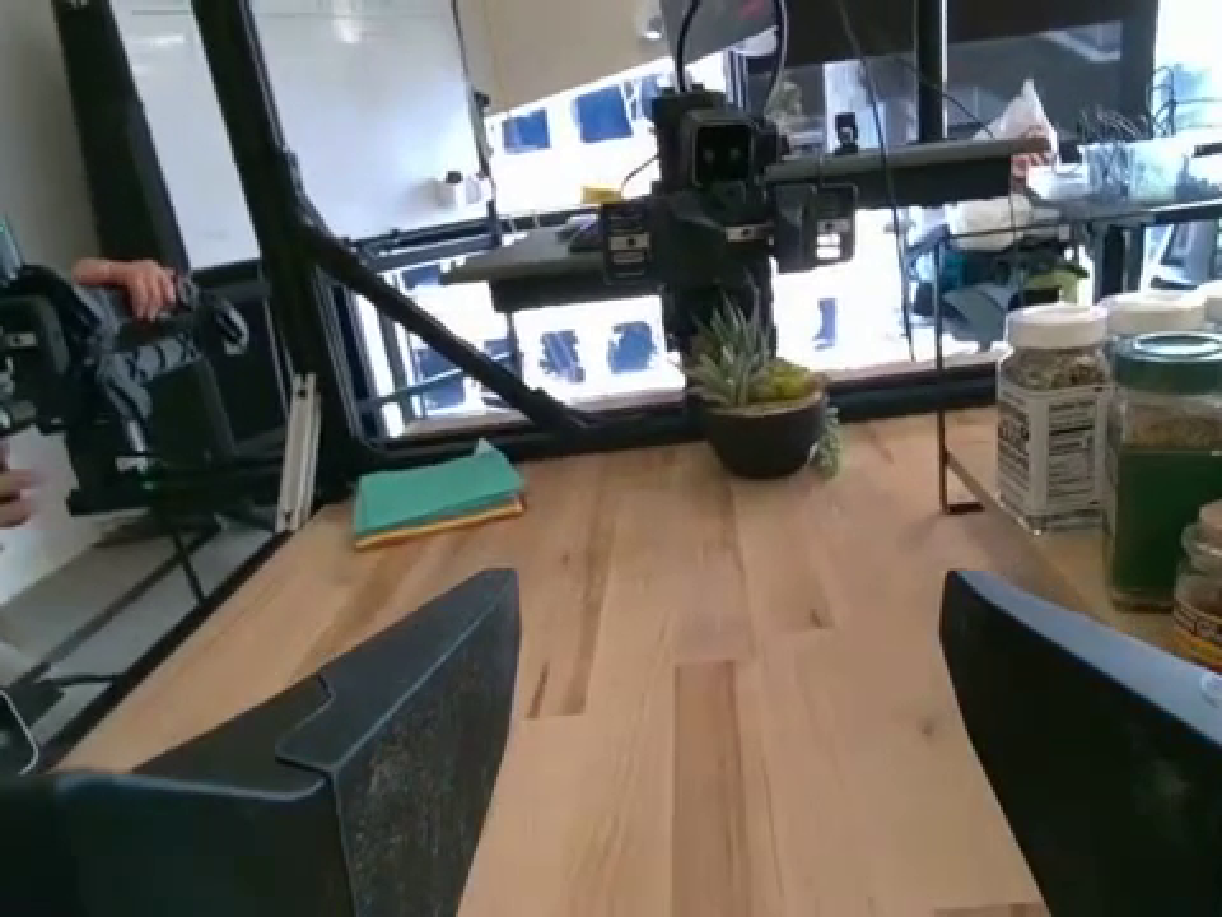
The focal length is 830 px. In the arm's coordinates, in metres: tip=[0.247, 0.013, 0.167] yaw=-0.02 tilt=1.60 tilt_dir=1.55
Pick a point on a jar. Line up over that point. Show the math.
Jar: at (1177, 441)
Going straight down, the gripper lands: below the image
Error right in the image ≈ 0.178 m
Error up in the image ≈ 0.194 m
Image right, in the arm's axes = (cos(yaw), sin(yaw)) = (cos(-0.02), sin(-0.02)) = (1.000, -0.020)
Image up, in the arm's axes = (-sin(yaw), cos(yaw)) = (0.020, 1.000)
Move = error right * image right + error up * image up = 0.178 * (1.000, -0.020) + 0.194 * (0.020, 1.000) = (0.182, 0.190) m
Target = tip + move = (0.247, 0.013) + (0.182, 0.190) = (0.429, 0.203) m
Distance to move = sqrt(0.182^2 + 0.190^2) = 0.263 m
Already lined up (within 0.02 m)? 0.263 >= 0.02, so no
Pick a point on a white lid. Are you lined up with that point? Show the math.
White lid: at (1057, 327)
Going straight down, the gripper lands: below the image
Error right in the image ≈ 0.171 m
Error up in the image ≈ 0.280 m
Image right, in the arm's axes = (cos(yaw), sin(yaw)) = (cos(-0.02), sin(-0.02)) = (1.000, -0.020)
Image up, in the arm's axes = (-sin(yaw), cos(yaw)) = (0.020, 1.000)
Move = error right * image right + error up * image up = 0.171 * (1.000, -0.020) + 0.280 * (0.020, 1.000) = (0.177, 0.277) m
Target = tip + move = (0.247, 0.013) + (0.177, 0.277) = (0.424, 0.290) m
Distance to move = sqrt(0.177^2 + 0.277^2) = 0.329 m
Lined up (within 0.02 m)? 0.329 >= 0.02, so no
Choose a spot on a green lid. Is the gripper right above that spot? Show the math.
Green lid: at (1169, 360)
Going straight down, the gripper lands: below the image
Error right in the image ≈ 0.176 m
Error up in the image ≈ 0.200 m
Image right, in the arm's axes = (cos(yaw), sin(yaw)) = (cos(-0.02), sin(-0.02)) = (1.000, -0.020)
Image up, in the arm's axes = (-sin(yaw), cos(yaw)) = (0.020, 1.000)
Move = error right * image right + error up * image up = 0.176 * (1.000, -0.020) + 0.200 * (0.020, 1.000) = (0.180, 0.196) m
Target = tip + move = (0.247, 0.013) + (0.180, 0.196) = (0.427, 0.209) m
Distance to move = sqrt(0.180^2 + 0.196^2) = 0.266 m
Lined up (within 0.02 m)? 0.266 >= 0.02, so no
